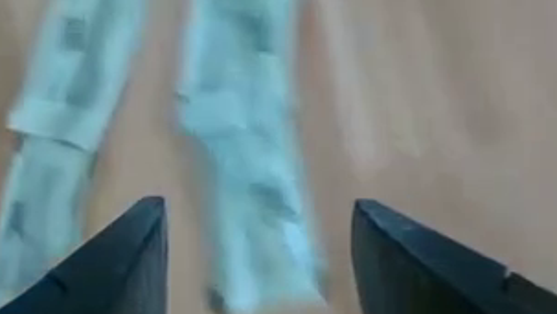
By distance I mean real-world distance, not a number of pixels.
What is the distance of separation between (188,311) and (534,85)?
0.108 metres

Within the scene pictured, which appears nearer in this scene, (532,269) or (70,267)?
(70,267)

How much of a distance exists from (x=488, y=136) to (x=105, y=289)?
0.114 meters

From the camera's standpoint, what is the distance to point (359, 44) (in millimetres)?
167

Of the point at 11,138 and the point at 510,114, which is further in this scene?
the point at 11,138

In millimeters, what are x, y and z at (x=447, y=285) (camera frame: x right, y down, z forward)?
(20, 15, 76)

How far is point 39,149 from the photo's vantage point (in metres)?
0.182

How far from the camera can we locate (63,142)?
18.1 centimetres

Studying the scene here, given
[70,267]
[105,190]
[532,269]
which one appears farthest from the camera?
[105,190]

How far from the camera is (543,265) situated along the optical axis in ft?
0.494

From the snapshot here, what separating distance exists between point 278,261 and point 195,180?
0.033 m

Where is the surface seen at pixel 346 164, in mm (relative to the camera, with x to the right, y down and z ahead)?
(18, 2, 163)

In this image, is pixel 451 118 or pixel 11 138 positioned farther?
pixel 11 138

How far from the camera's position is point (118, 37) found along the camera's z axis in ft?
0.595

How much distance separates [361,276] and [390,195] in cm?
5.9

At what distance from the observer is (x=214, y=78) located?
0.173 m

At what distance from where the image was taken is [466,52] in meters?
0.161

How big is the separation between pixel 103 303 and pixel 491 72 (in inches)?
4.86

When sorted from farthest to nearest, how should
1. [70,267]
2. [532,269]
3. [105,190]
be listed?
[105,190]
[532,269]
[70,267]

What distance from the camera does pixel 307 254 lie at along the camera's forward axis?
16.2 cm

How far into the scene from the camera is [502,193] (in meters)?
0.154

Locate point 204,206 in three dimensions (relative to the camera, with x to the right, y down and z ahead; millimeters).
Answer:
(-21, 14, 170)

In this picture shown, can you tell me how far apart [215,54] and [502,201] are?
85 mm
